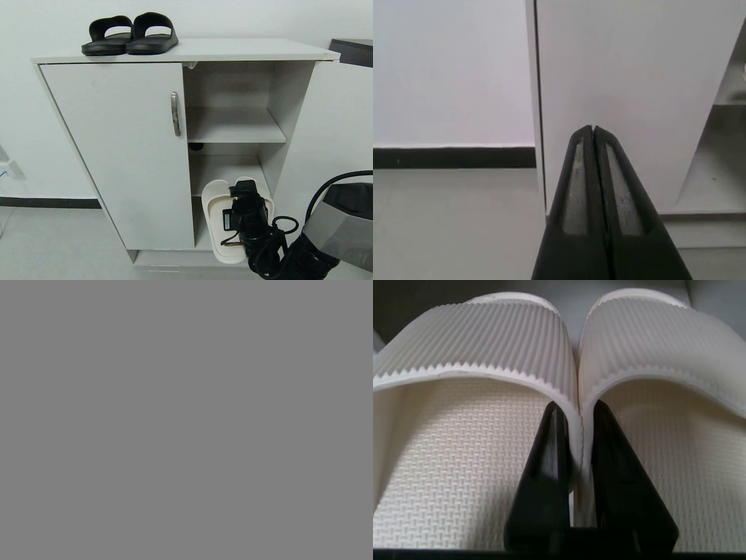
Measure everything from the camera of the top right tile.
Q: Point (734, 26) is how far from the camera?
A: 33.5 cm
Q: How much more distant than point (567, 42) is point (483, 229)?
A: 31.0 cm
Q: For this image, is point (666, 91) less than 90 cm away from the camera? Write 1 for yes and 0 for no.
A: 1
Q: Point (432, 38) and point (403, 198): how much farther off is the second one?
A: 11.8 cm
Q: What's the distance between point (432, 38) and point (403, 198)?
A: 35.3 cm
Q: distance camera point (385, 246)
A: 62.5 cm
